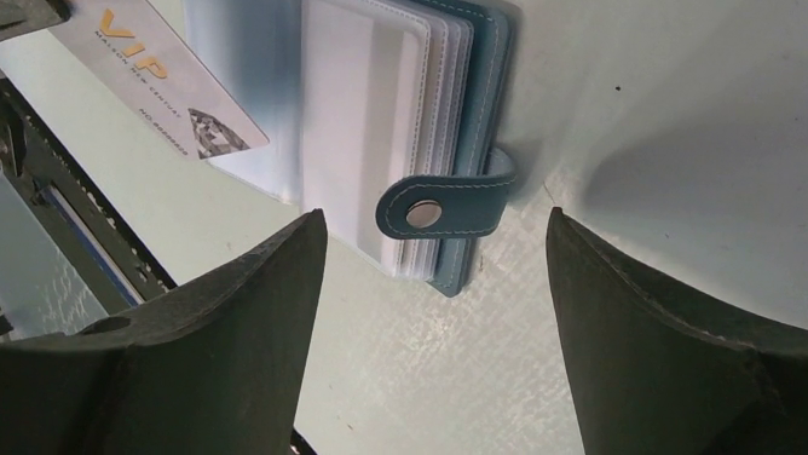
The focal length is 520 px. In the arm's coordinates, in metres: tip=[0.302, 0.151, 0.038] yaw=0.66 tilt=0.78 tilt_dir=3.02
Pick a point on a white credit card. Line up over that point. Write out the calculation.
White credit card: pixel (116, 34)
Where the gripper would land: (434, 223)
Offset right in the image ≈ -0.111 m
Offset up in the image ≈ 0.048 m
Image right, in the arm's axes = (cos(yaw), sin(yaw)) = (cos(0.66), sin(0.66)) = (0.790, 0.613)
Image up, in the arm's axes = (-sin(yaw), cos(yaw)) = (-0.613, 0.790)
Move = offset right × image right + offset up × image up = -0.111 × (0.790, 0.613) + 0.048 × (-0.613, 0.790) = (-0.117, -0.030) m
New position = tip + move = (0.302, 0.151) + (-0.117, -0.030) = (0.185, 0.121) m
Distance to move = √((-0.117)² + (-0.030)²) = 0.121 m
Already lined up (within 0.02 m)? 0.121 ≥ 0.02, so no
